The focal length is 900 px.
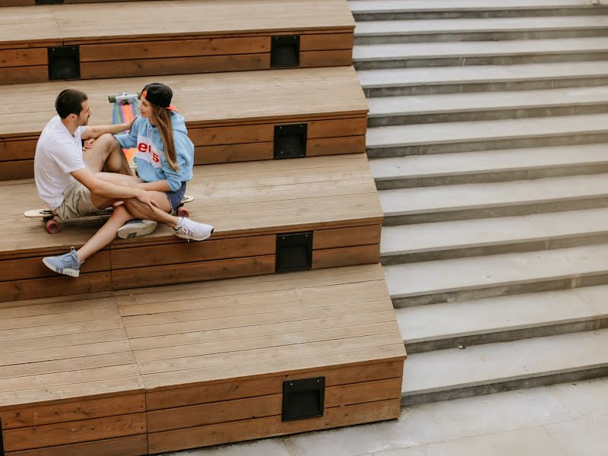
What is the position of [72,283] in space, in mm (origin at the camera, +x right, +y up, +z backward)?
(-1161, -276, -4491)

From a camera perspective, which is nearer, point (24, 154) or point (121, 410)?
point (121, 410)

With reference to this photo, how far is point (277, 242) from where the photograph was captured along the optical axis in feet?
15.5

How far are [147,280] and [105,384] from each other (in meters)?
0.74

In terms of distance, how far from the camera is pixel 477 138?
226 inches

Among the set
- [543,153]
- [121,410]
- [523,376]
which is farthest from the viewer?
[543,153]

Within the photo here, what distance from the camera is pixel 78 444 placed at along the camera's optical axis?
13.4 ft

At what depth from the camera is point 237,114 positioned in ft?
17.0

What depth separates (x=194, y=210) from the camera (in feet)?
15.6

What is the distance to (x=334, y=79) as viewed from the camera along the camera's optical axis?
5641 millimetres

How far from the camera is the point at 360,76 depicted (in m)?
5.98

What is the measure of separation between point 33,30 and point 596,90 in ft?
12.4

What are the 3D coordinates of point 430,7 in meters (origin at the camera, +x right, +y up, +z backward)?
(0.91, 1.59, -6.48)

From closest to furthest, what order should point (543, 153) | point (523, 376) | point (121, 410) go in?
point (121, 410) < point (523, 376) < point (543, 153)

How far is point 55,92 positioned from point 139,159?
100 centimetres

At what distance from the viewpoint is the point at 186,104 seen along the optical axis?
17.2 feet

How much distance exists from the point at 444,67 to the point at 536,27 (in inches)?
32.1

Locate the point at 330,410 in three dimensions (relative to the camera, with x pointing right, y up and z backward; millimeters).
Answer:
(134, -905, -4438)

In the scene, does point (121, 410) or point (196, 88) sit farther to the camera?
point (196, 88)

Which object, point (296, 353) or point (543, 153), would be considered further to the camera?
point (543, 153)

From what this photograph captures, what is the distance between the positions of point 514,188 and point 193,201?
207 centimetres

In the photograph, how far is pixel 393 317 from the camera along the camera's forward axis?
4572 mm

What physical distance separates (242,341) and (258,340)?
79mm
